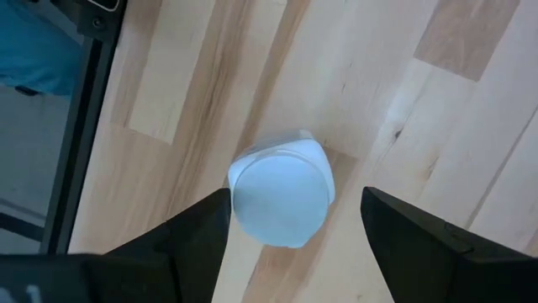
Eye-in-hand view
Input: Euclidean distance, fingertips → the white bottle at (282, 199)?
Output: Roughly 0.7 cm
